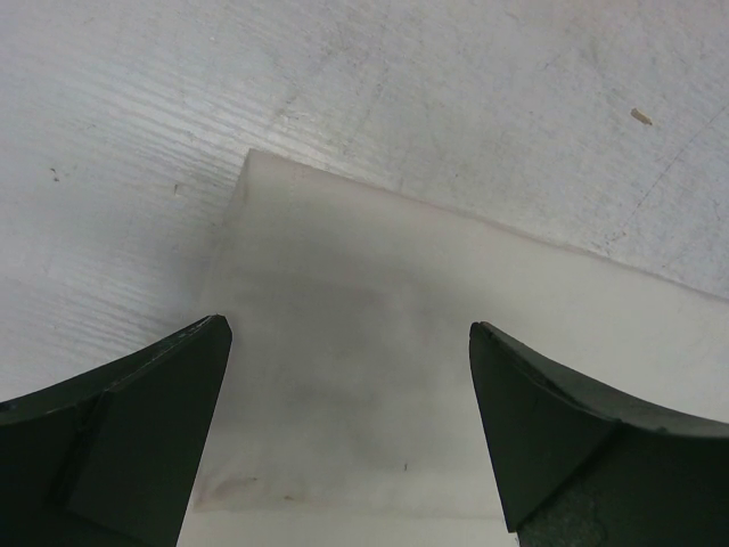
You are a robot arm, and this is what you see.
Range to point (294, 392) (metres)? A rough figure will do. 0.18 m
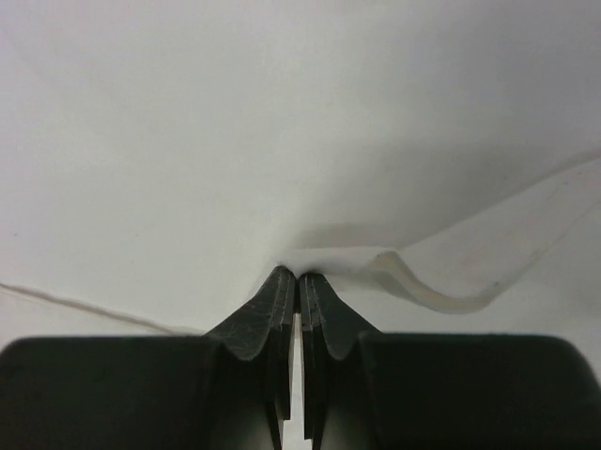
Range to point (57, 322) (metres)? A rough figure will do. 0.25 m
